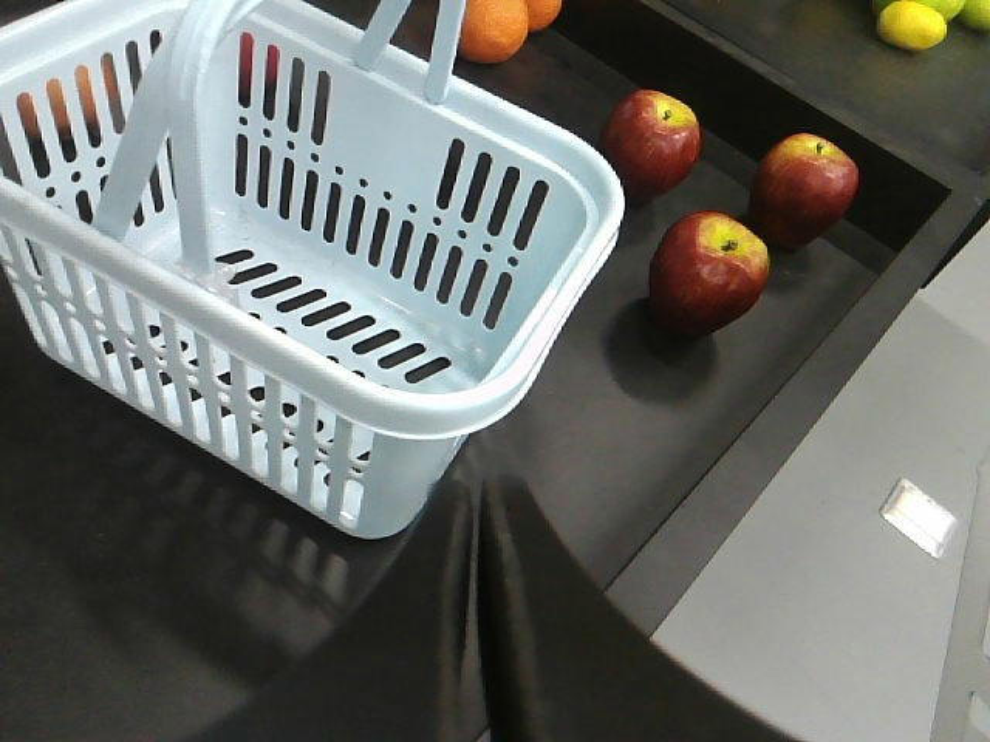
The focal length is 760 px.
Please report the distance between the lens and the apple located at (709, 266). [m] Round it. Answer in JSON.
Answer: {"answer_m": 0.47}
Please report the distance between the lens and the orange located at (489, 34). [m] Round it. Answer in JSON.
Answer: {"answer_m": 0.66}
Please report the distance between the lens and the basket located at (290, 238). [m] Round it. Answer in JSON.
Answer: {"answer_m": 0.48}
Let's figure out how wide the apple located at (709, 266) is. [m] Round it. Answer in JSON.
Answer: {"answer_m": 0.07}
